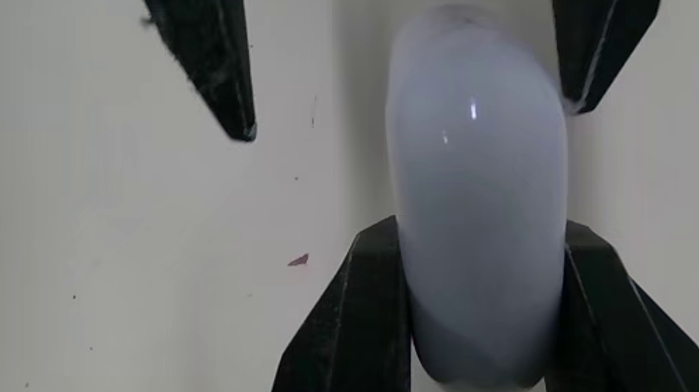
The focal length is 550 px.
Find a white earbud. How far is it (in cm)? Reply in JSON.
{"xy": [476, 120], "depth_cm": 6.2}
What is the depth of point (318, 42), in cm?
18.8
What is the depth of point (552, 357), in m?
0.07
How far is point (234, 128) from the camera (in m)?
0.07
